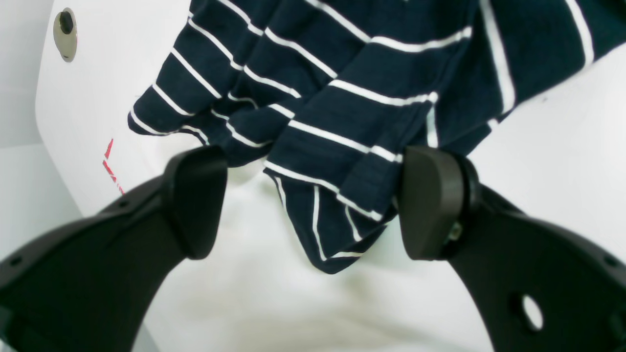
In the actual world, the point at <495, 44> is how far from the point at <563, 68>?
27 mm
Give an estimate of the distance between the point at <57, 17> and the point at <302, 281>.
461 mm
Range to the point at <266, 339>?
249 mm
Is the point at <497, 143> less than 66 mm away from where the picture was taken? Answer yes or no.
no
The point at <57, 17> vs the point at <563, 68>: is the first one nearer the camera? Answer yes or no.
no
